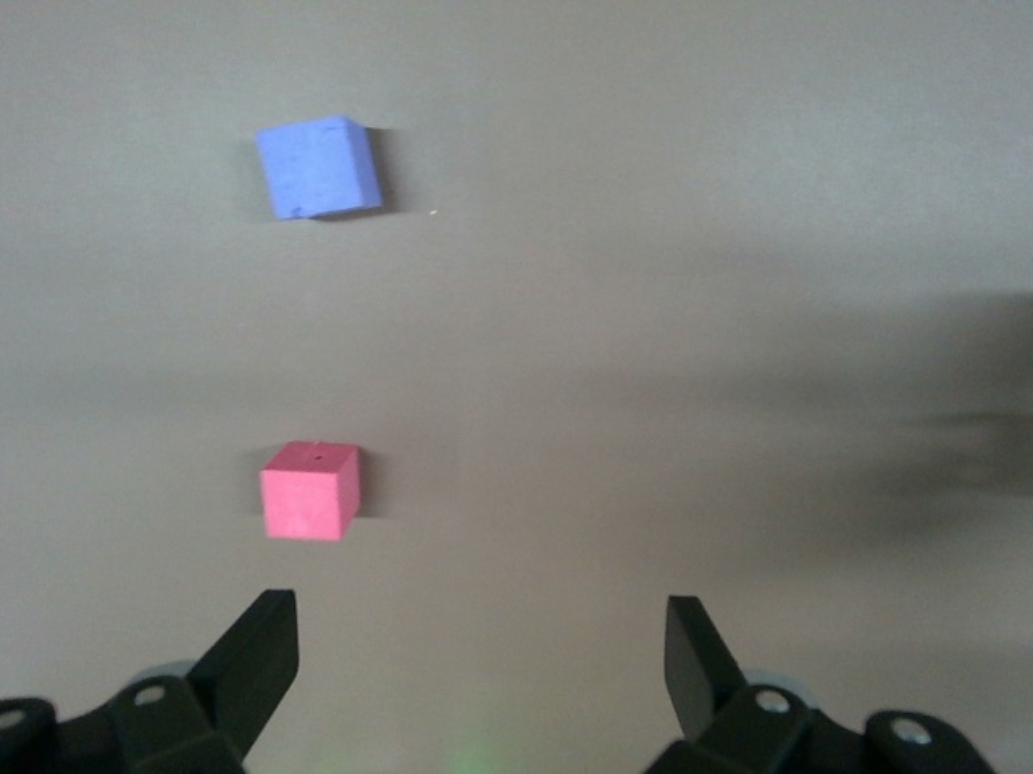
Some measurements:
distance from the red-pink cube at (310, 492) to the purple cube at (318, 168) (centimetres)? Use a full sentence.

A string stretched from the red-pink cube at (310, 492) to the purple cube at (318, 168) would measure 24.1 centimeters.

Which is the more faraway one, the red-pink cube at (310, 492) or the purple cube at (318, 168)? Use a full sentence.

Between the purple cube at (318, 168) and the red-pink cube at (310, 492), the one that lies farther from the camera is the red-pink cube.

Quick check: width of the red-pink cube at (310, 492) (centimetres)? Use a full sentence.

The true width of the red-pink cube at (310, 492) is 7.9 centimeters.

